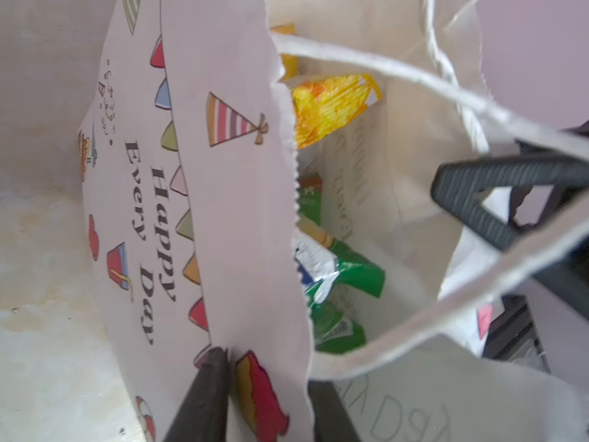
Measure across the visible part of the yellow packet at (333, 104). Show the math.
Real size ≈ 2.5 cm
Edges: (321, 78), (343, 127)
Size in the image = sqrt((343 - 321)^2 + (127 - 78)^2) = 54 px
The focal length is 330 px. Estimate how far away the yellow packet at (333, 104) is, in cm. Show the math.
Distance = focal length * real size / size in the image = 330 * 2.5 / 54 = 15.3 cm
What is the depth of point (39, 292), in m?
0.256
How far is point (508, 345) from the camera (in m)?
0.545
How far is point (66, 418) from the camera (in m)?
0.249
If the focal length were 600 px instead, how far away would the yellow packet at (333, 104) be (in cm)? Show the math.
Distance = focal length * real size / size in the image = 600 * 2.5 / 54 = 27.8 cm
